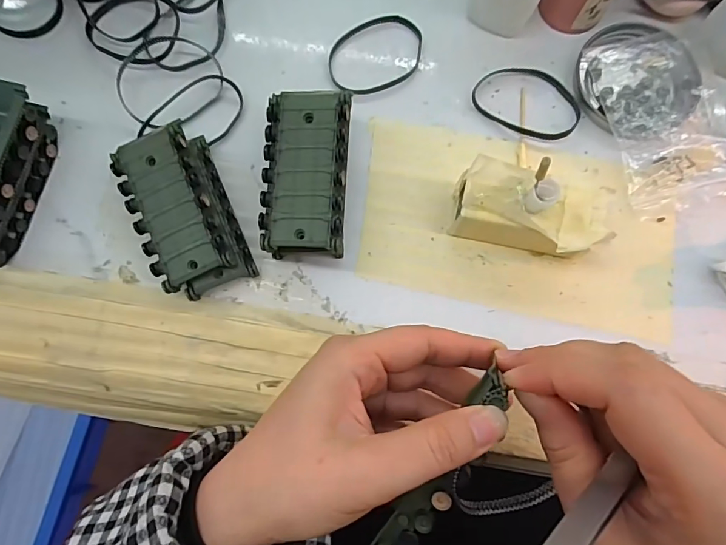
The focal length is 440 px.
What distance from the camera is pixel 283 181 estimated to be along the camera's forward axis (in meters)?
0.24

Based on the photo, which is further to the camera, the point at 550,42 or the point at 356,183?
the point at 550,42

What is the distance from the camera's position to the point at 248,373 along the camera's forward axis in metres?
0.25

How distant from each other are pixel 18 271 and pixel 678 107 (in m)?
0.43

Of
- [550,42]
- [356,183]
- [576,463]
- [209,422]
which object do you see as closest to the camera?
[576,463]

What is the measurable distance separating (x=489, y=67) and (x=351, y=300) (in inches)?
7.23

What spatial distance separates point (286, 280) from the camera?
27.0cm

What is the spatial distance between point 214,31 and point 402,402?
267mm

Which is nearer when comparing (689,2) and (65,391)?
(65,391)

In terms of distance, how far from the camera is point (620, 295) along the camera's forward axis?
0.893 feet

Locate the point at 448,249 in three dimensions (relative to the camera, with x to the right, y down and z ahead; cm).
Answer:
(5.3, -1.4, 27.5)

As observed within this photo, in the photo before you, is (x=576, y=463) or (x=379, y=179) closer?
(x=576, y=463)

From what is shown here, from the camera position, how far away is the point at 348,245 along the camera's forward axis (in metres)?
0.28

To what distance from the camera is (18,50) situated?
0.30 metres

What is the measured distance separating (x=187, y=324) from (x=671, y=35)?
0.37 metres

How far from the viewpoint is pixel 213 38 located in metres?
0.30

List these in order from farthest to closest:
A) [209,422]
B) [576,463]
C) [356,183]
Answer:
[356,183]
[209,422]
[576,463]

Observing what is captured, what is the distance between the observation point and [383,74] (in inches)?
12.03

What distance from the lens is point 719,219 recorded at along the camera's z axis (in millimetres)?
282

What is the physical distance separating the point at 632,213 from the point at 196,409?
0.951ft

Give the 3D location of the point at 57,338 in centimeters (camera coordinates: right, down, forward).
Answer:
(-17.5, 3.9, 25.1)

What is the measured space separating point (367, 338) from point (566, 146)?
0.664 feet

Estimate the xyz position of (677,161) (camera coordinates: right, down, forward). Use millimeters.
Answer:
(197, -69, 284)
